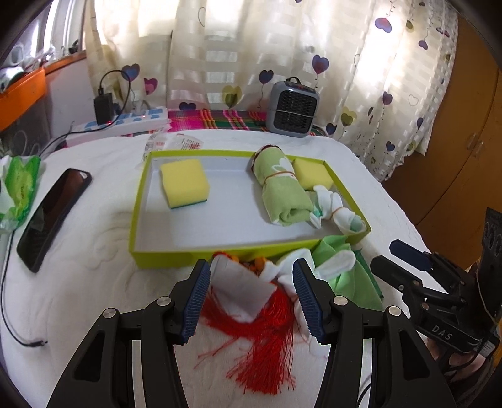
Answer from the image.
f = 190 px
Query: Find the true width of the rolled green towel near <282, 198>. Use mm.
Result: About 49 mm across.
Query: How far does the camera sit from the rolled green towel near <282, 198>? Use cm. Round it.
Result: That's 21 cm.
